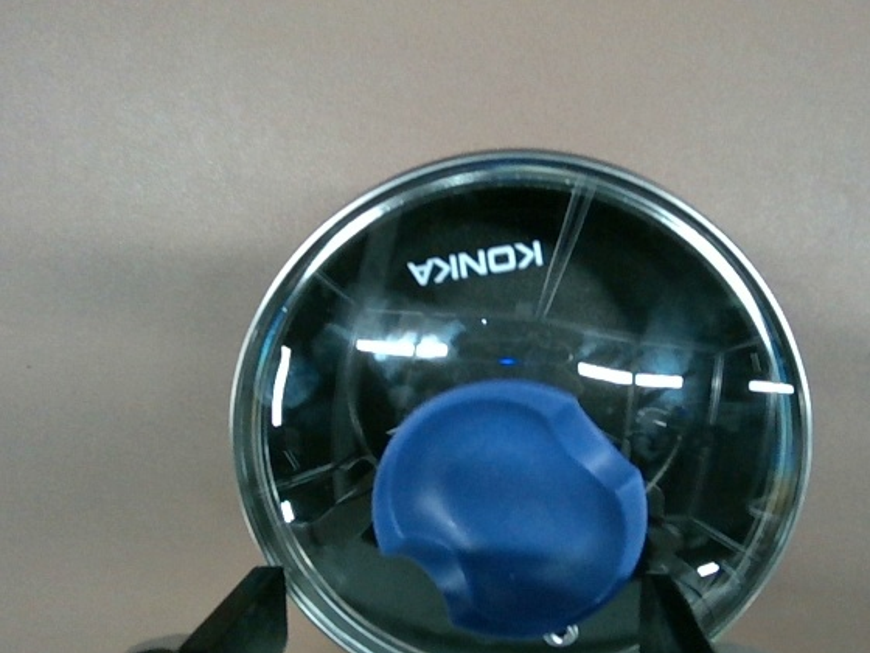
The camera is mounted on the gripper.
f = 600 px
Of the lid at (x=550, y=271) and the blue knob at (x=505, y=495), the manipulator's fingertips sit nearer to the blue knob.
